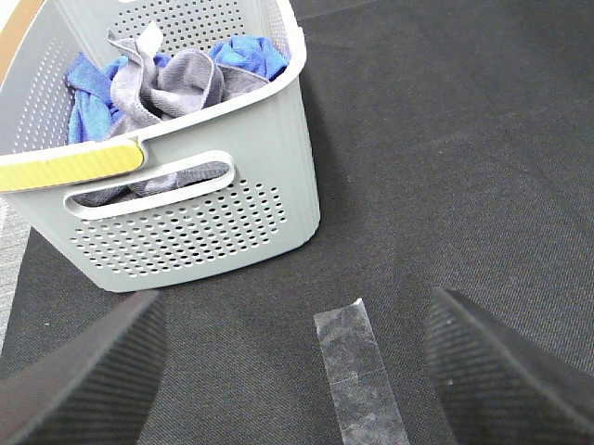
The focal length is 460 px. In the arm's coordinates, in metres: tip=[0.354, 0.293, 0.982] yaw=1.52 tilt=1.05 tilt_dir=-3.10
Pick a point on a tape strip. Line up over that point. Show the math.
Tape strip: at (368, 414)
Going straight down, the gripper lands: below the image
Gap right in the image ≈ 0.017 m
Gap up in the image ≈ 0.039 m
Image right, in the arm's axes = (cos(yaw), sin(yaw)) = (cos(1.52), sin(1.52)) = (0.051, 0.999)
Image up, in the arm's axes = (-sin(yaw), cos(yaw)) = (-0.999, 0.051)
Move = gap right · image right + gap up · image up = 0.017 · (0.051, 0.999) + 0.039 · (-0.999, 0.051) = (-0.038, 0.019) m
Goal = tip + move = (0.354, 0.293) + (-0.038, 0.019) = (0.316, 0.312) m
Length of the move = √((-0.038)² + 0.019²) = 0.042 m
Lined up before moving (within 0.02 m)? 0.042 ≥ 0.02, so no
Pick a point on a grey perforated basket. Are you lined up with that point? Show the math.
Grey perforated basket: at (224, 224)
Going straight down, the gripper lands: below the image
Gap right in the image ≈ -0.084 m
Gap up in the image ≈ 0.169 m
Image right, in the arm's axes = (cos(yaw), sin(yaw)) = (cos(1.52), sin(1.52)) = (0.051, 0.999)
Image up, in the arm's axes = (-sin(yaw), cos(yaw)) = (-0.999, 0.051)
Move = gap right · image right + gap up · image up = -0.084 · (0.051, 0.999) + 0.169 · (-0.999, 0.051) = (-0.173, -0.075) m
Goal = tip + move = (0.354, 0.293) + (-0.173, -0.075) = (0.181, 0.218) m
Length of the move = √((-0.173)² + (-0.075)²) = 0.189 m
Lined up (within 0.02 m)? 0.189 ≥ 0.02, so no
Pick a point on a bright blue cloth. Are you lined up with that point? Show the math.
Bright blue cloth: at (254, 55)
Going straight down, the gripper lands: below the image
Gap right in the image ≈ -0.069 m
Gap up in the image ≈ 0.401 m
Image right, in the arm's axes = (cos(yaw), sin(yaw)) = (cos(1.52), sin(1.52)) = (0.051, 0.999)
Image up, in the arm's axes = (-sin(yaw), cos(yaw)) = (-0.999, 0.051)
Move = gap right · image right + gap up · image up = -0.069 · (0.051, 0.999) + 0.401 · (-0.999, 0.051) = (-0.404, -0.048) m
Goal = tip + move = (0.354, 0.293) + (-0.404, -0.048) = (-0.050, 0.245) m
Length of the move = √((-0.404)² + (-0.048)²) = 0.407 m
Lined up (within 0.02 m)? 0.407 ≥ 0.02, so no
